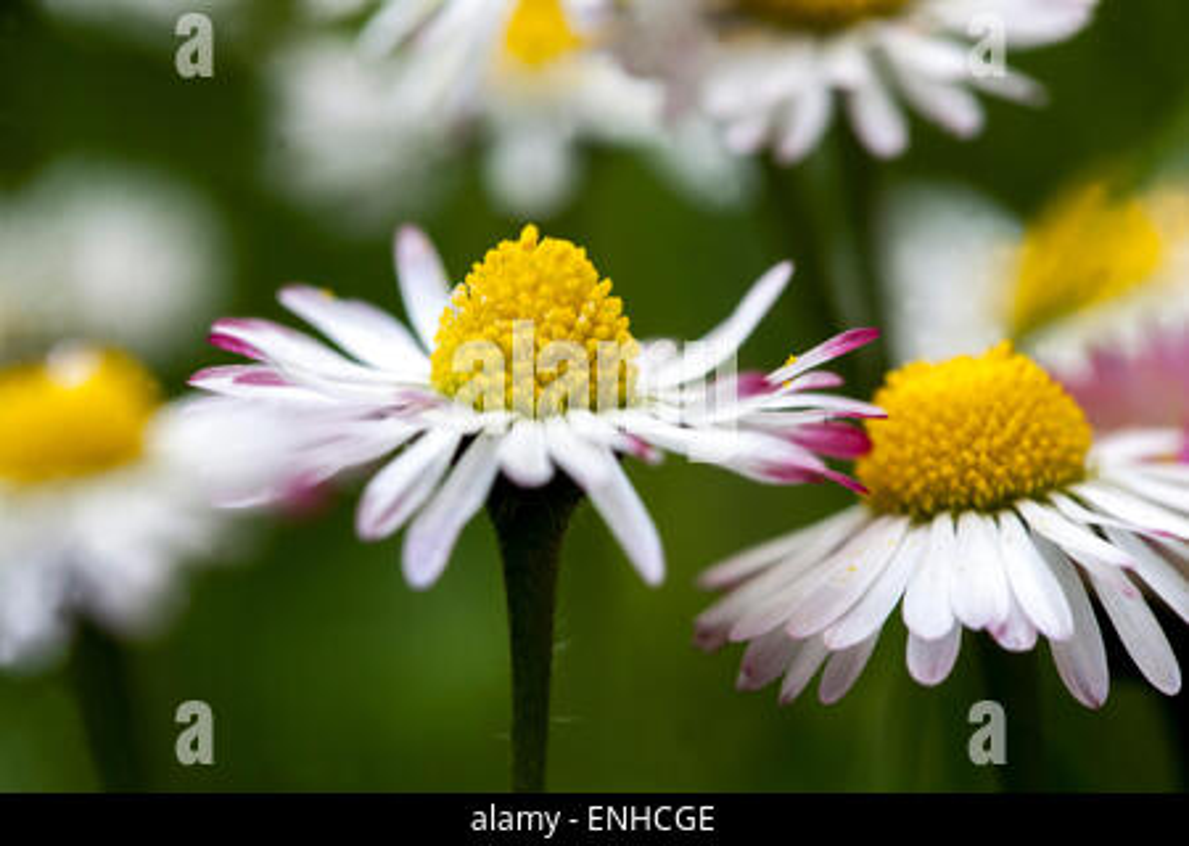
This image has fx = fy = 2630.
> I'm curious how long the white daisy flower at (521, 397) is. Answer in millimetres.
21 millimetres
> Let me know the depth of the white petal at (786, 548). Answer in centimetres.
9.1 centimetres
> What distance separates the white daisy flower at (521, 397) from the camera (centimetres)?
8.1 centimetres
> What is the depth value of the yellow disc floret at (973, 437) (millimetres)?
89 millimetres
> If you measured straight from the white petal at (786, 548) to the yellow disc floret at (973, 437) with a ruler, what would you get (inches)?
0.3 inches
